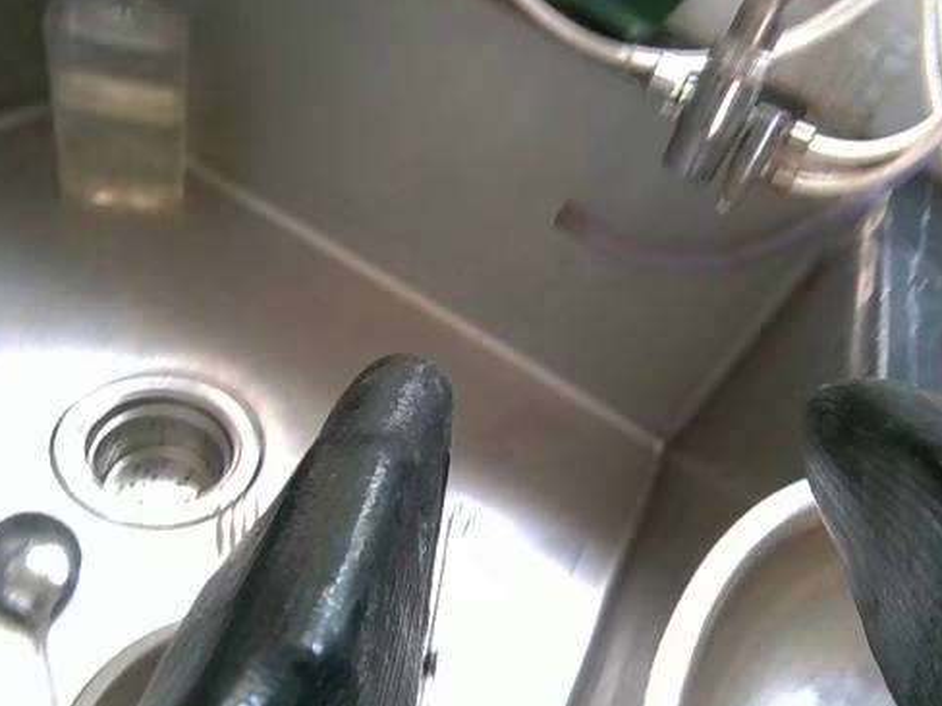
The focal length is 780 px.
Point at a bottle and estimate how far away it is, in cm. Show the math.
Pixel: (116, 45)
Endpoints: (51, 72), (186, 72)
Size in the image = 186 - 51 = 135 px
True size: about 7.8 cm
Distance from the camera = focal length * true size / size in the image = 780 * 7.8 / 135 = 45.1 cm
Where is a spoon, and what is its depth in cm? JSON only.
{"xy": [31, 552], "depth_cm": 37.3}
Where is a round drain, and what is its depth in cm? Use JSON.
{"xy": [159, 450], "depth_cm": 43.4}
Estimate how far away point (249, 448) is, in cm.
44.5
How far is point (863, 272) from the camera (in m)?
0.34
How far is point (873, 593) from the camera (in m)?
0.08
